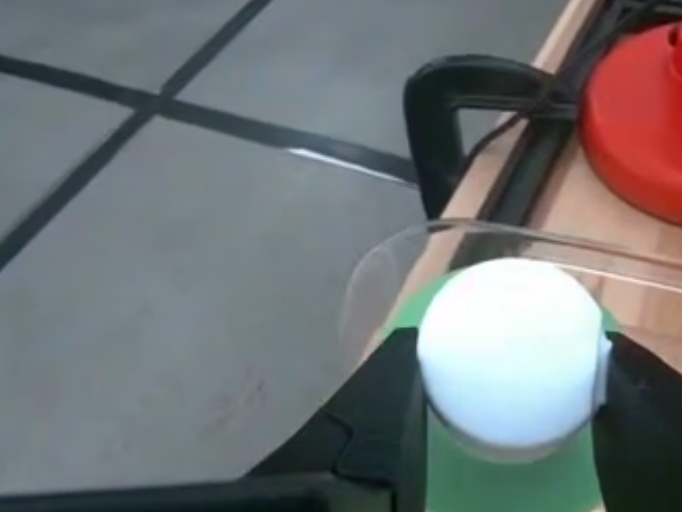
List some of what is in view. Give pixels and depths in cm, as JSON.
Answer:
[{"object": "white cap", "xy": [513, 353], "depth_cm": 8.9}]

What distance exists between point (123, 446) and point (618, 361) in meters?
1.316

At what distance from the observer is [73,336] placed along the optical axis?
1.483m

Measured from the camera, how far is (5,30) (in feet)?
7.740

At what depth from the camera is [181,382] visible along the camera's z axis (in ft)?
4.429

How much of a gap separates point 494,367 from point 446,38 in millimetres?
1909

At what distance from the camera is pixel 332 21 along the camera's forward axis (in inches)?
80.06

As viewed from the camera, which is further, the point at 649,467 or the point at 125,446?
the point at 125,446

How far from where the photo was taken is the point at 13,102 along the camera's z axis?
2.088 m

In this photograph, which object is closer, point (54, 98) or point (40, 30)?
point (54, 98)

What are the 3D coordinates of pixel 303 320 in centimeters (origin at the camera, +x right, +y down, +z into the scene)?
(-6.6, 12.7, 137.6)

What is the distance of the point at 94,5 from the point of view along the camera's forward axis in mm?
2357

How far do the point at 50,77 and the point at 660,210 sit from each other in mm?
2148

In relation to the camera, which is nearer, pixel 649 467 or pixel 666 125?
pixel 649 467

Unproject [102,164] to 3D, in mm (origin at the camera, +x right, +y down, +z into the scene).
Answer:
(-581, -230, 1816)

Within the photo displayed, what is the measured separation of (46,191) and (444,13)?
116.0 cm

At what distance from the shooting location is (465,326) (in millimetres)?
92

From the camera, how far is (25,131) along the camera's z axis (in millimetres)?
1977
